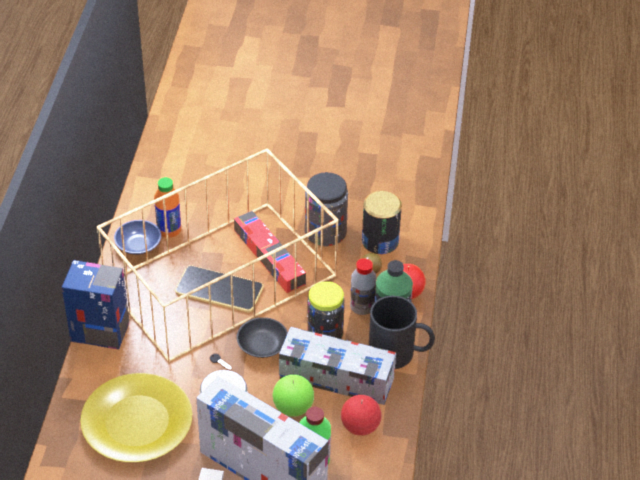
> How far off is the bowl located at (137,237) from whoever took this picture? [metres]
2.90 metres
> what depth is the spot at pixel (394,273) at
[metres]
2.65 metres
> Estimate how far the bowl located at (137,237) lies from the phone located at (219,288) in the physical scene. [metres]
0.22 metres
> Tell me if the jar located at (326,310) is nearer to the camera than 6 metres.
yes
